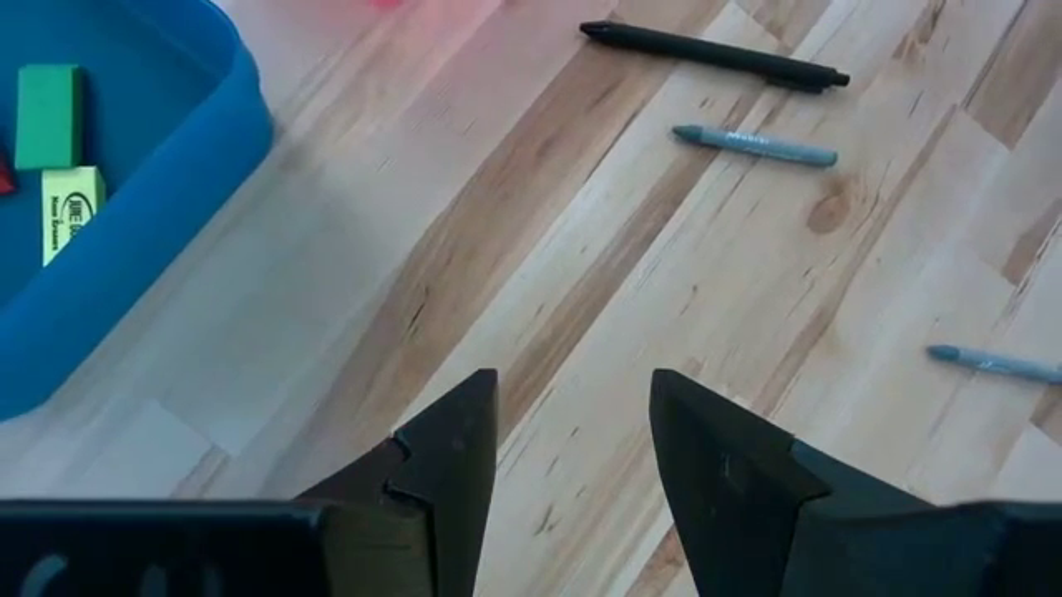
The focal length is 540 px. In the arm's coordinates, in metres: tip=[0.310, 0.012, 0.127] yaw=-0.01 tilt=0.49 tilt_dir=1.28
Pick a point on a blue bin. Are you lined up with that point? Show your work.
Blue bin: pixel (171, 150)
Spot straight below the gripper: (513, 381)
Gap right in the image: about -0.121 m
Gap up in the image: about 0.078 m
Image right, in the arm's axes = (cos(yaw), sin(yaw)) = (cos(-0.01), sin(-0.01)) = (1.000, -0.010)
Image up, in the arm's axes = (-sin(yaw), cos(yaw)) = (0.010, 1.000)
Move = gap right * image right + gap up * image up = -0.121 * (1.000, -0.010) + 0.078 * (0.010, 1.000) = (-0.120, 0.079) m
Goal = tip + move = (0.310, 0.012) + (-0.120, 0.079) = (0.190, 0.091) m
Distance to move = sqrt((-0.120)^2 + 0.079^2) = 0.144 m
Lined up (within 0.02 m)? 0.144 >= 0.02, so no
